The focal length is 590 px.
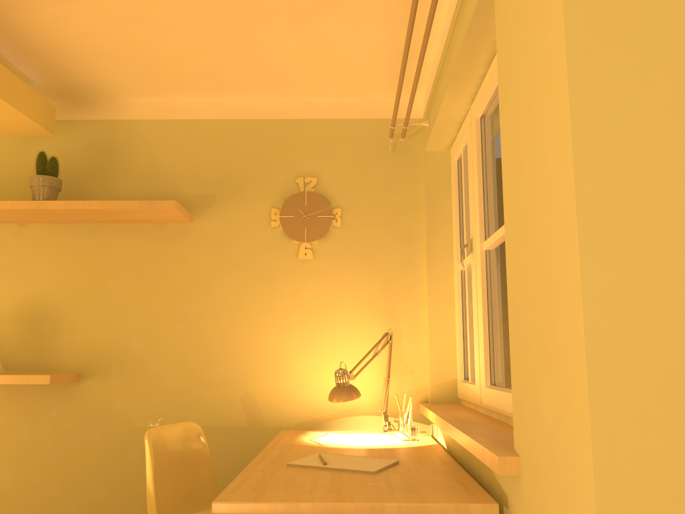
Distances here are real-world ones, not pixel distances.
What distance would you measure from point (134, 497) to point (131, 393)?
1.59 feet

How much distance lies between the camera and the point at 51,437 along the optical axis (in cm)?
289

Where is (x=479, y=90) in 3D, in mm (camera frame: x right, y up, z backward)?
(537, 649, -2317)

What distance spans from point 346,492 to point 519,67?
1.10 metres

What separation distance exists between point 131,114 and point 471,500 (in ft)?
8.61

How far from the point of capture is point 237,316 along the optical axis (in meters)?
2.97

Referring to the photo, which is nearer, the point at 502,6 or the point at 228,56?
the point at 502,6

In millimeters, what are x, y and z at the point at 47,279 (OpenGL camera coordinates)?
(-1499, -114, -3017)

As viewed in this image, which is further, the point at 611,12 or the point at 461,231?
the point at 461,231

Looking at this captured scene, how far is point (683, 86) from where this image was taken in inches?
40.4

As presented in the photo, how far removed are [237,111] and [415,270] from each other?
126 cm

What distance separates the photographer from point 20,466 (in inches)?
113

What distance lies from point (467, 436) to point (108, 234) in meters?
2.18

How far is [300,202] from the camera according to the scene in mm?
3041

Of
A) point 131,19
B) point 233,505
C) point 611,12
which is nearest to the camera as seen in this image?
point 611,12

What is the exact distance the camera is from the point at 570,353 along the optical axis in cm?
102

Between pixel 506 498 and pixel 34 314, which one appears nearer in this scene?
pixel 506 498

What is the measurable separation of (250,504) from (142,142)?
89.0 inches

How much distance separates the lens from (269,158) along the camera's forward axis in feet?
10.2

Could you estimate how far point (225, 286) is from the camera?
300cm

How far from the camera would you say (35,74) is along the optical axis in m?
2.87

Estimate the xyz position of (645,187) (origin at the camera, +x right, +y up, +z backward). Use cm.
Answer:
(51, 12, -100)

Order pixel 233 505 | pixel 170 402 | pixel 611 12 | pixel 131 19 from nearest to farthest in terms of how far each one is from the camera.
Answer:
pixel 611 12
pixel 233 505
pixel 131 19
pixel 170 402
